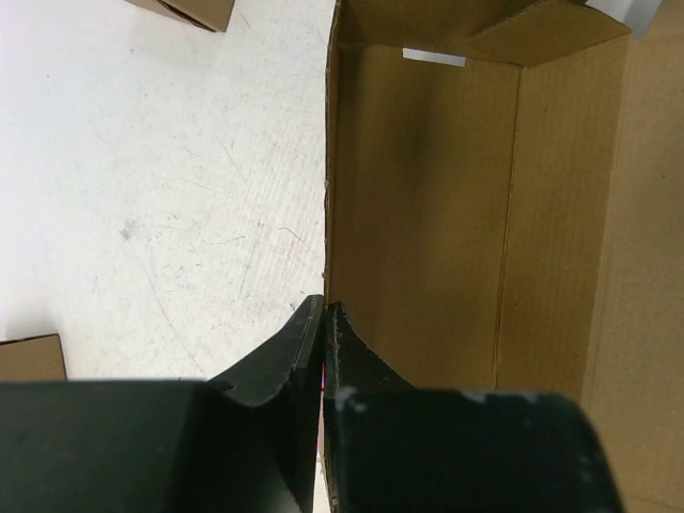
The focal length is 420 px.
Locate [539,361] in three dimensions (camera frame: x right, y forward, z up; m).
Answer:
(0.082, 0.172, -0.041)

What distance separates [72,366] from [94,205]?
0.154 m

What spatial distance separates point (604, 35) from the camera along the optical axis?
0.146 m

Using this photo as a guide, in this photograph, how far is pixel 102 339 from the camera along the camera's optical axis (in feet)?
1.203

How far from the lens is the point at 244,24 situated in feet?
0.905

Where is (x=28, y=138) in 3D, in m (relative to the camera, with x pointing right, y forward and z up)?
(-0.303, 0.404, 0.120)

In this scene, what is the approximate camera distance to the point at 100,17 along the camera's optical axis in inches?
13.54

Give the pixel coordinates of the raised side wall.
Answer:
[326, 214]

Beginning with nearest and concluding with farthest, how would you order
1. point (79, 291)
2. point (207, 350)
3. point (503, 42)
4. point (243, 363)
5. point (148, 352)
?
1. point (243, 363)
2. point (503, 42)
3. point (207, 350)
4. point (148, 352)
5. point (79, 291)

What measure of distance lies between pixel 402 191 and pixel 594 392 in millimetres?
106

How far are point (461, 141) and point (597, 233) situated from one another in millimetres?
66

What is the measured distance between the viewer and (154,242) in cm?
32.8

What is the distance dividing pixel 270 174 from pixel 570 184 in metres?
0.176

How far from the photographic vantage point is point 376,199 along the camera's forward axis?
182 mm

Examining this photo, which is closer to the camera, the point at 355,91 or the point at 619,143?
the point at 619,143

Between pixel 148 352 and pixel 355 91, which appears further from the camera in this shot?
pixel 148 352

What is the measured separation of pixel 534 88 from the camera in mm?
174

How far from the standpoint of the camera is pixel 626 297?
142mm
